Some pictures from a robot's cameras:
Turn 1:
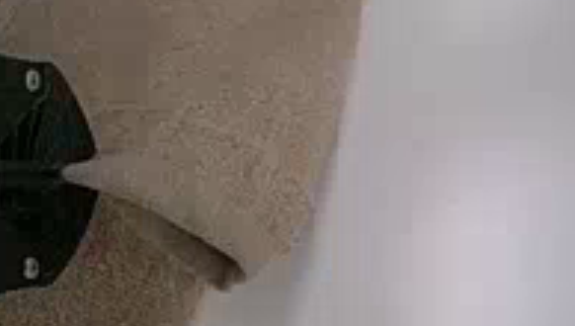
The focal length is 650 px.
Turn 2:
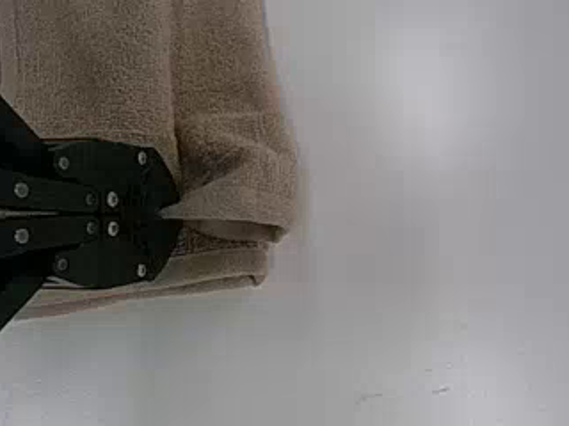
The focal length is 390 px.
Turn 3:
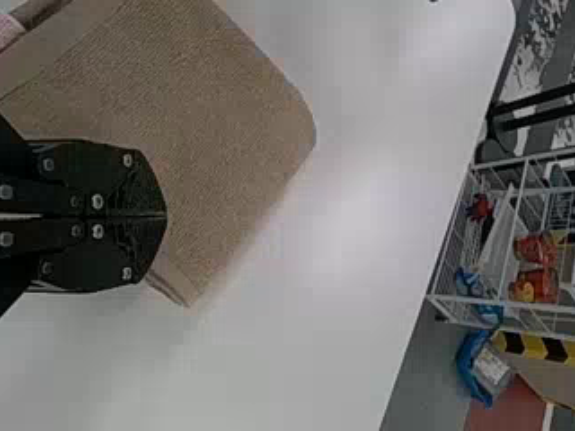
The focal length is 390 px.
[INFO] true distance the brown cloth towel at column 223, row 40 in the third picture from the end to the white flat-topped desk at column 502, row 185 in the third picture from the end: 21 centimeters
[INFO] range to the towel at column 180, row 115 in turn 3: 25 centimeters
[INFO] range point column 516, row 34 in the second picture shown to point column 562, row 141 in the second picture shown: 11 centimeters
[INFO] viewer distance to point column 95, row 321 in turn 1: 26 centimeters
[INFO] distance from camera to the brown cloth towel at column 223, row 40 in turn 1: 34 centimeters
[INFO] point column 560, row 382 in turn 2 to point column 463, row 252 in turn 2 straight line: 10 centimeters
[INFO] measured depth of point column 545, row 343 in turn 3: 186 centimeters
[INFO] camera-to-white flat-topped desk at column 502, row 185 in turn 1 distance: 42 centimeters
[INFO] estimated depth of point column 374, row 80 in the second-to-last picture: 28 centimeters
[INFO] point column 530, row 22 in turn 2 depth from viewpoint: 35 centimeters
